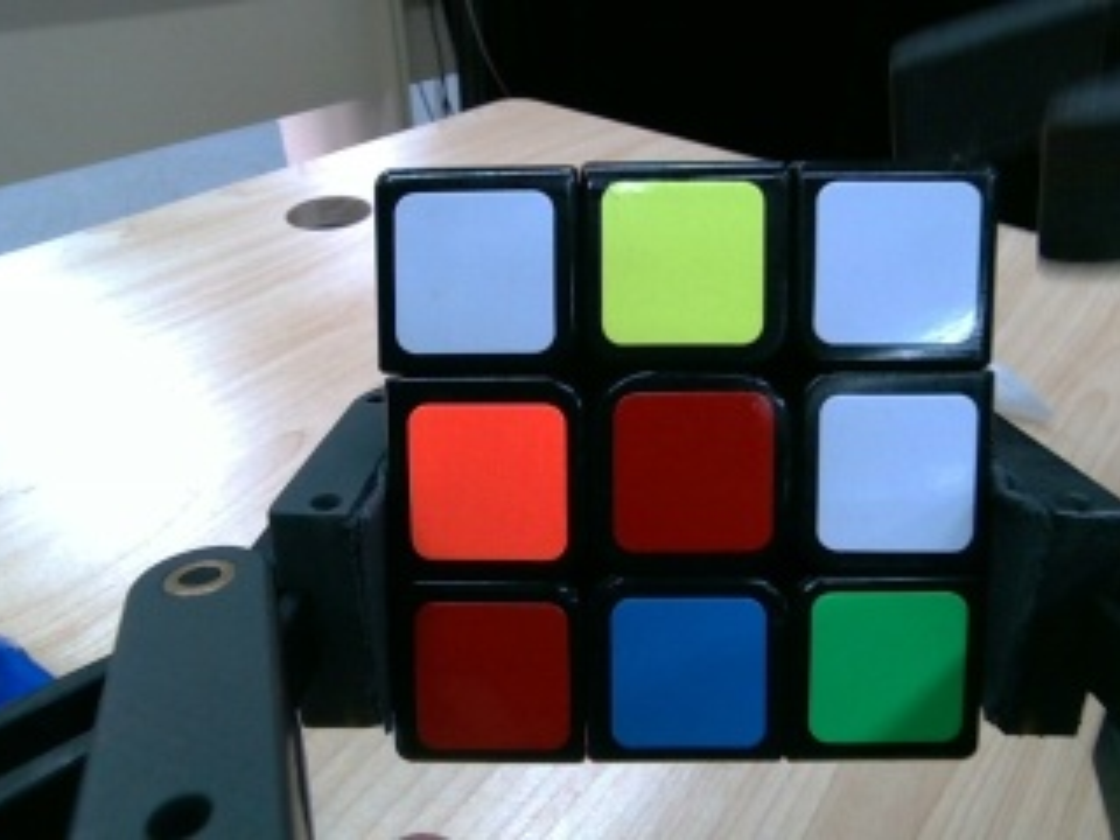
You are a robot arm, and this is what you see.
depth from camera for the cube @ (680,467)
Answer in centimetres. 7.5 centimetres, roughly.
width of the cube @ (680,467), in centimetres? It's about 5.9 centimetres across.
